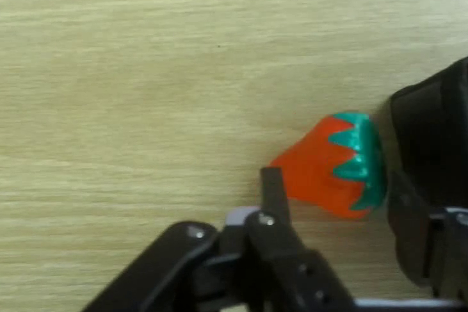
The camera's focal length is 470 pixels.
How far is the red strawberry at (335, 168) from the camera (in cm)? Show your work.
Actual span ≈ 4.2 cm
Edges: (313, 128), (362, 217)
Span in pixels = sqrt((362 - 313)^2 + (217 - 128)^2) = 102 px
Distance from the camera = focal length * actual span / span in pixels = 470 * 4.2 / 102 = 19.4 cm
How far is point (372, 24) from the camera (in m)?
0.226
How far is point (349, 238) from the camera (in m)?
0.220
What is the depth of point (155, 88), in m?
0.220
